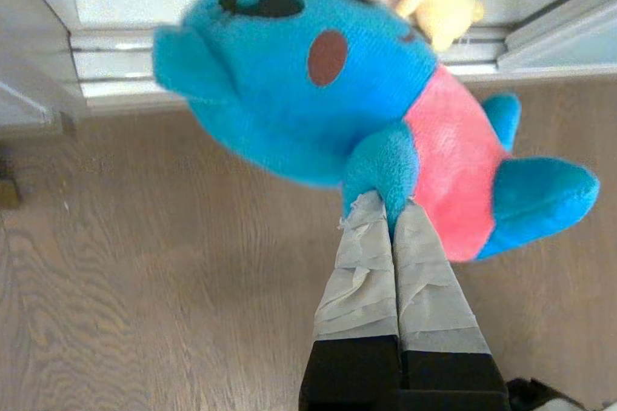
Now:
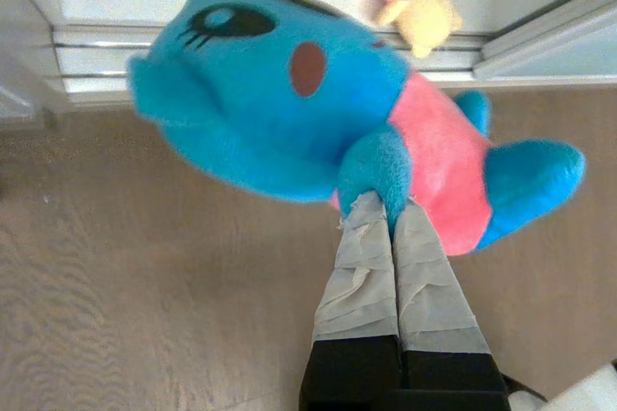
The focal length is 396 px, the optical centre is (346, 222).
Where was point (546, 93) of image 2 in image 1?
[574, 84]
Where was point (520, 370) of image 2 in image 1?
[551, 374]
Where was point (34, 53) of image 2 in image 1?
[52, 57]
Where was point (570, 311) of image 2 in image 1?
[605, 313]
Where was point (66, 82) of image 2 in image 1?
[83, 86]
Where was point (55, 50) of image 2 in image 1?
[72, 55]
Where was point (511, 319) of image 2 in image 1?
[542, 322]
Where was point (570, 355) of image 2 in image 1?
[606, 360]
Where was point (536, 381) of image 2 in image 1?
[570, 387]
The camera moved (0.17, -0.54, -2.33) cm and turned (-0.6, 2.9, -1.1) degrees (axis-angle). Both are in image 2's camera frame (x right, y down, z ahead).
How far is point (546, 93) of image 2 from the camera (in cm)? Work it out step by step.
In image 1: (574, 84)
Lens distortion: small
Corrected for the turn = (574, 84) rotated by (0.6, -2.9, 1.1) degrees = (551, 87)
Disparity in y = 87 − 93 = -6 px, too small to triangulate
Depth by eye ≈ 101.6 cm
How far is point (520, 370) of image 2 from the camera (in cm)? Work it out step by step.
In image 1: (551, 374)
Lens distortion: small
Corrected for the turn = (551, 374) rotated by (0.6, -2.9, 1.1) degrees = (523, 369)
Disparity in x = 523 − 520 = 3 px, too small to triangulate
Depth by eye ≈ 100.7 cm
